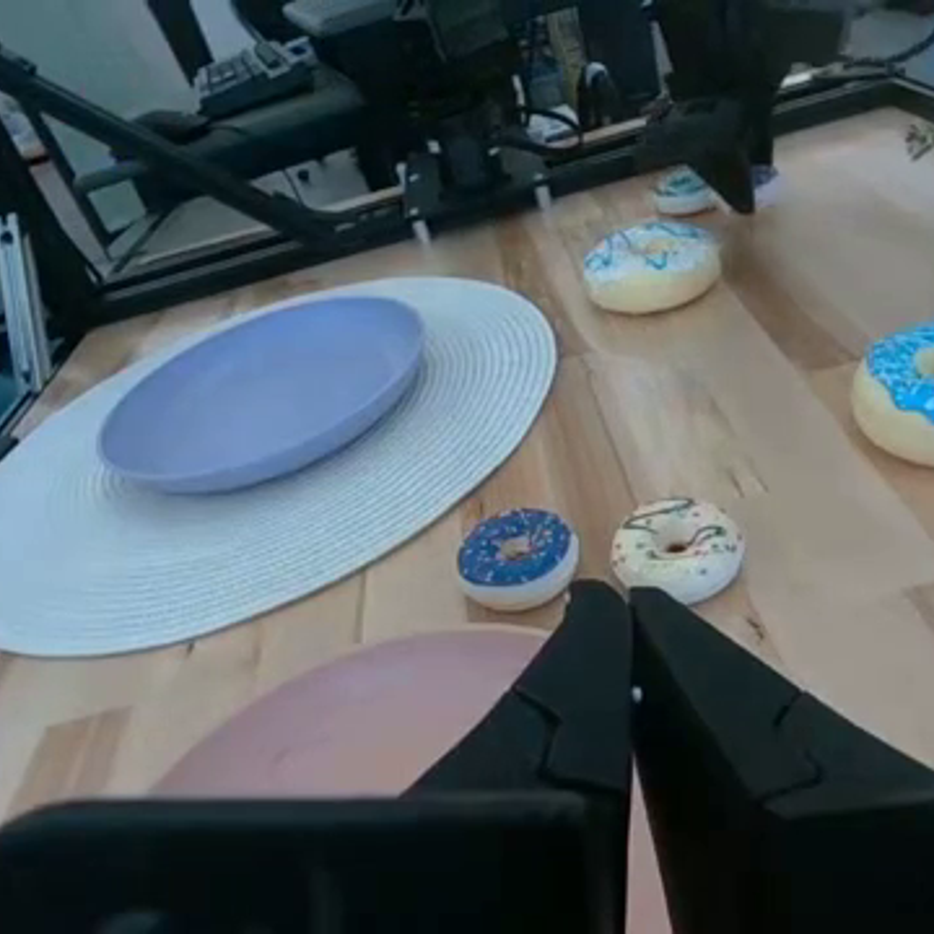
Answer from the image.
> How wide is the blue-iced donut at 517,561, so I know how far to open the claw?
around 47 mm
